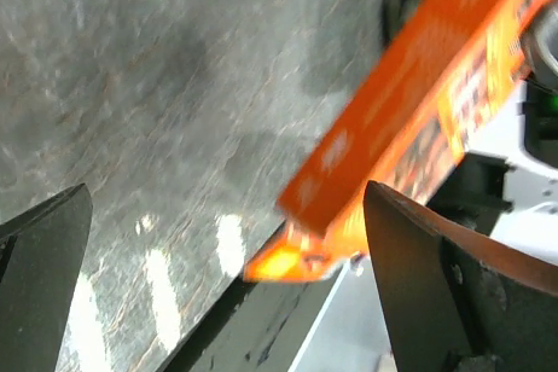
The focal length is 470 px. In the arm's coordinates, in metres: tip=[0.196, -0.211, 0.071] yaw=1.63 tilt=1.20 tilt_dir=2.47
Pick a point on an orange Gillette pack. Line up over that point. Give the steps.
Orange Gillette pack: pixel (454, 63)
Spot straight below the gripper: (78, 173)
Error right in the image: about 0.046 m
Error up in the image: about 0.041 m
Image right, in the arm's axes = (cos(yaw), sin(yaw)) = (cos(1.63), sin(1.63)) = (-0.059, 0.998)
Image up, in the arm's axes = (-sin(yaw), cos(yaw)) = (-0.998, -0.059)
Move = error right * image right + error up * image up = 0.046 * (-0.059, 0.998) + 0.041 * (-0.998, -0.059) = (-0.044, 0.043) m
Goal = tip + move = (0.196, -0.211) + (-0.044, 0.043) = (0.152, -0.168) m
Distance to move = sqrt((-0.044)^2 + 0.043^2) = 0.062 m
Lined up before the move (within 0.02 m)? 0.062 >= 0.02, so no
